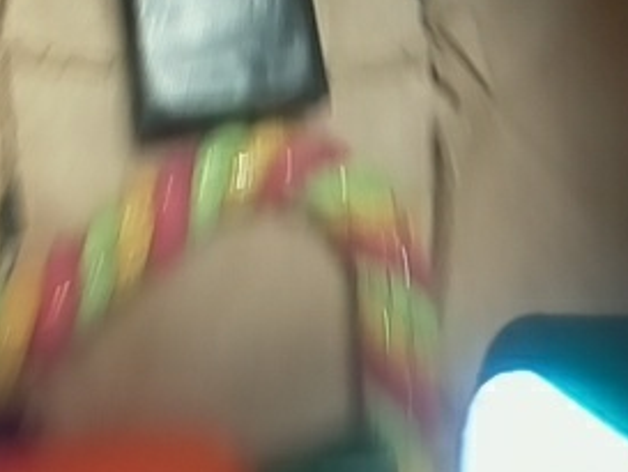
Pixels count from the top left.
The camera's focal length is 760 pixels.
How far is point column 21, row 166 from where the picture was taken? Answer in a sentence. The z-distance from the camera to point column 21, row 166 is 6.5 in.
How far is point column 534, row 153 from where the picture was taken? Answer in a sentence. The z-distance from the camera to point column 534, row 153 is 7.6 in.
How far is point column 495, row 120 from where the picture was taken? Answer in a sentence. The z-distance from the camera to point column 495, row 120 is 7.5 in.
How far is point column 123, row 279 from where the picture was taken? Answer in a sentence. The z-distance from the camera to point column 123, row 279 is 6.6 in.
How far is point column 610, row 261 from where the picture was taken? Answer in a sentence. The z-distance from the camera to point column 610, row 261 is 7.9 in.
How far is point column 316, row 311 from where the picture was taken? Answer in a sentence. The z-distance from the camera to point column 316, row 311 is 7.2 in.
